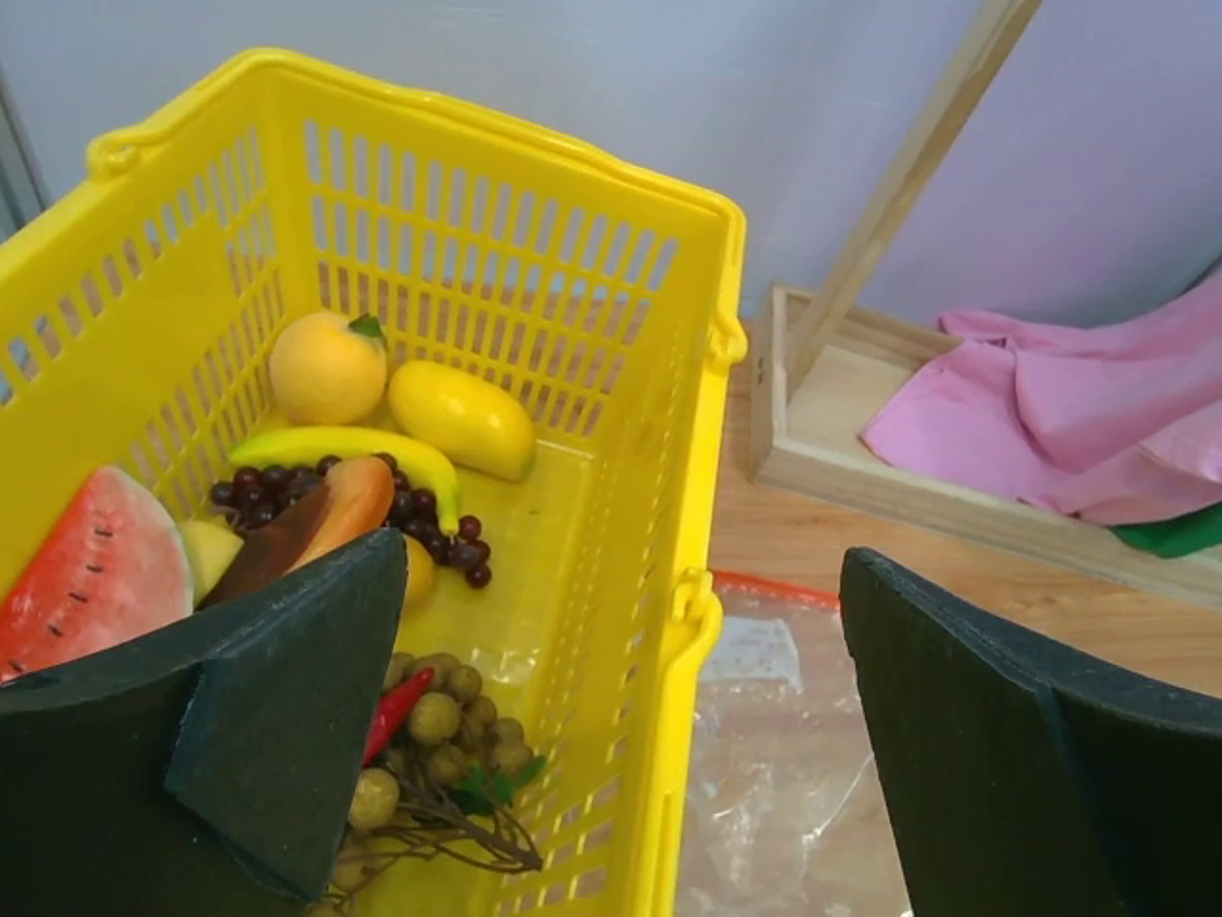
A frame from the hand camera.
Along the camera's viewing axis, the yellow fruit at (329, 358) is 52.0 centimetres out.
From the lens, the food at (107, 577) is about 36.4 centimetres away.
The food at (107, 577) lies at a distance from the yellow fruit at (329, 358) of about 20.9 centimetres.
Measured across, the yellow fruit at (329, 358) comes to 7.9 centimetres.
